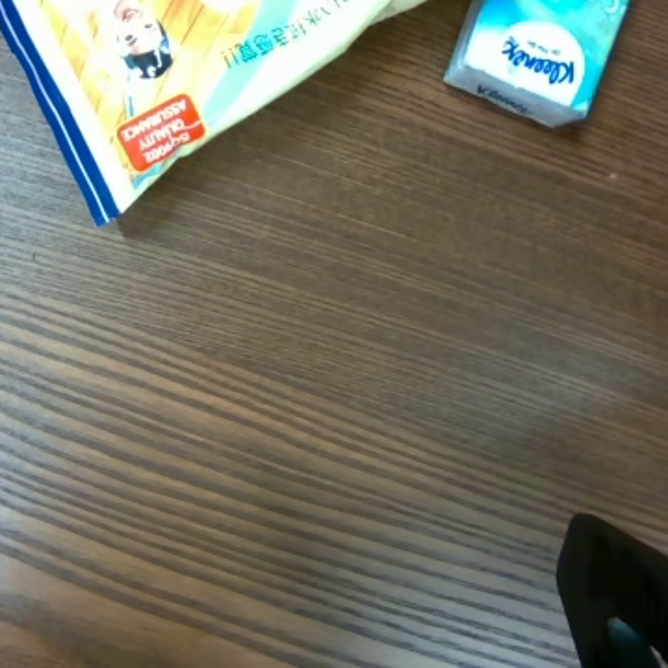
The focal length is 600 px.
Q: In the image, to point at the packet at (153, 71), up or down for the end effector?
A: In the picture, up.
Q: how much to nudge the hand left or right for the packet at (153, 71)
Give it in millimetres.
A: From here, 35 mm left.
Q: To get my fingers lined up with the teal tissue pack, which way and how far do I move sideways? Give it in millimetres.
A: Should be 103 mm right.
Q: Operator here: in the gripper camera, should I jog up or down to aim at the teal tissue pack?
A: Needs to go up.
